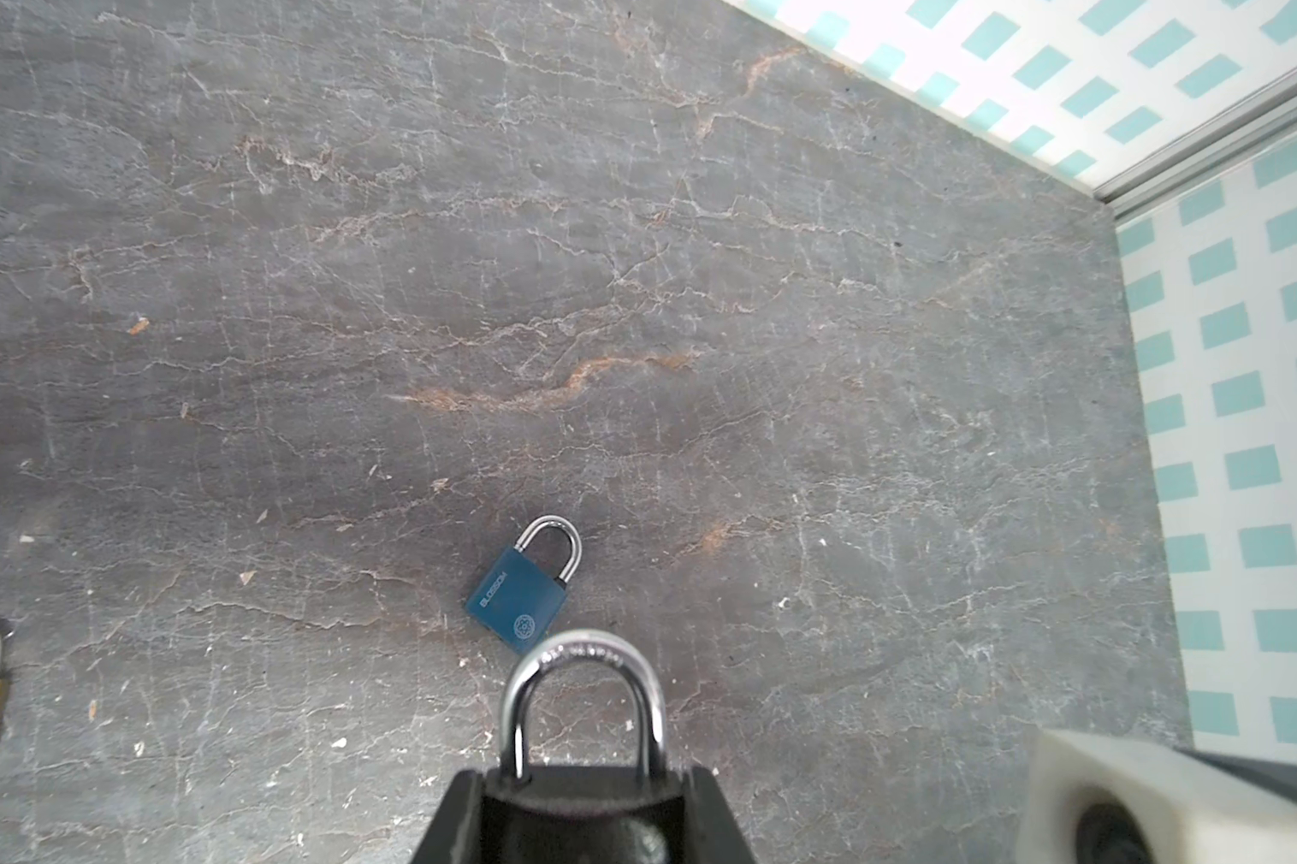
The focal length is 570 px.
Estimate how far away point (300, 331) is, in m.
0.27
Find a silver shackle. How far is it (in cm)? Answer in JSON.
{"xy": [583, 644], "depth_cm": 8.7}
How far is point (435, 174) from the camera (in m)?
0.31
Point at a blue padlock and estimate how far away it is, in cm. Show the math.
Position in the image: (514, 601)
Endpoints: (494, 632), (573, 525)
Size in the image = sqrt((573 - 494)^2 + (632 - 525)^2) = 133 px
Actual size: about 6.3 cm
Distance = focal length * actual size / size in the image = 570 * 6.3 / 133 = 27.0 cm
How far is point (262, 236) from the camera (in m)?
0.27
